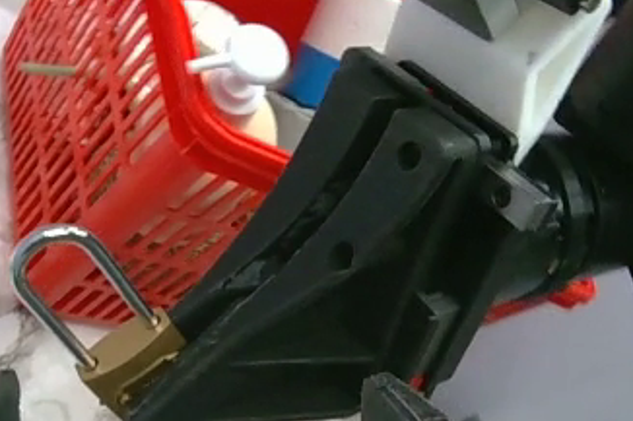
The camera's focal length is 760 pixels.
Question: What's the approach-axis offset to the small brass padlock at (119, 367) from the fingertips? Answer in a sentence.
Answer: Along the gripper's pointing direction, the small brass padlock at (119, 367) lies ahead of the fingertips by 0.038 m.

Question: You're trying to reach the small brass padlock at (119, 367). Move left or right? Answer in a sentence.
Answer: With respect to the fingers, the small brass padlock at (119, 367) is located on the left.

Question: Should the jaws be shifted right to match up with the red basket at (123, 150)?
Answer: no

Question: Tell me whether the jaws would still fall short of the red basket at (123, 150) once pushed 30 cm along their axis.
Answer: no

